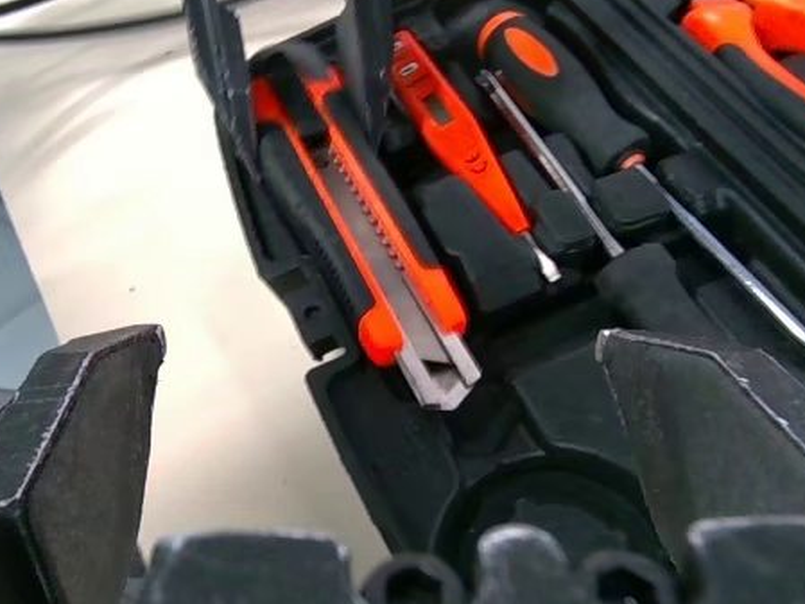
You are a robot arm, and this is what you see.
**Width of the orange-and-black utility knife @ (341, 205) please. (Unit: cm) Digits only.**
3.0

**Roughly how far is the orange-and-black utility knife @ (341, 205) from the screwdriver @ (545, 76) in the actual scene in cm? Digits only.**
8.2

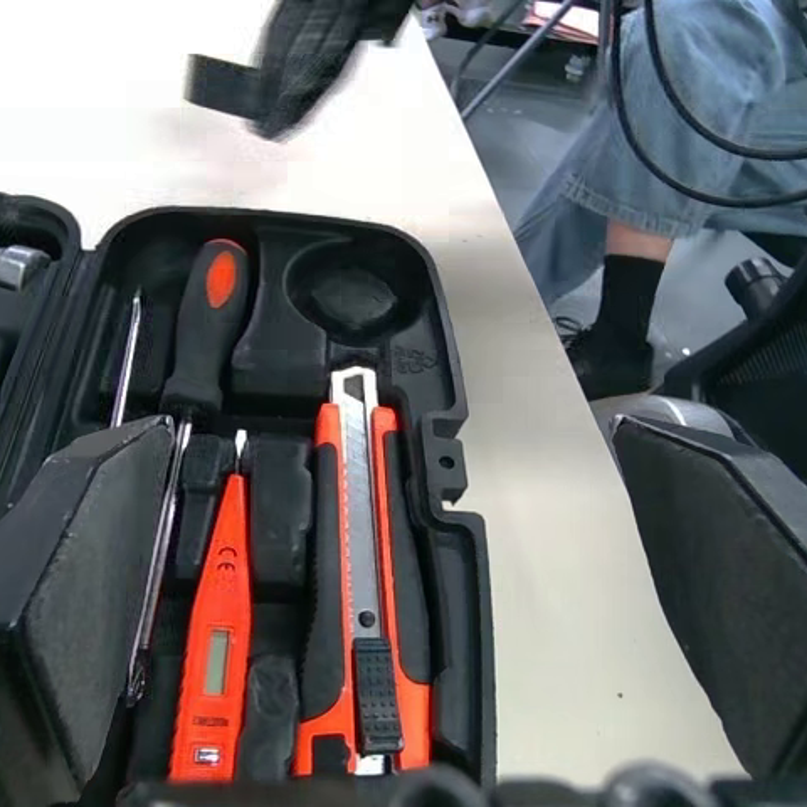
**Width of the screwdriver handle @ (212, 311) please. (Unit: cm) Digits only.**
2.2

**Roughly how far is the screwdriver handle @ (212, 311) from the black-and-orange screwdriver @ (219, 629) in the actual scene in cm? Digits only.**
11.5

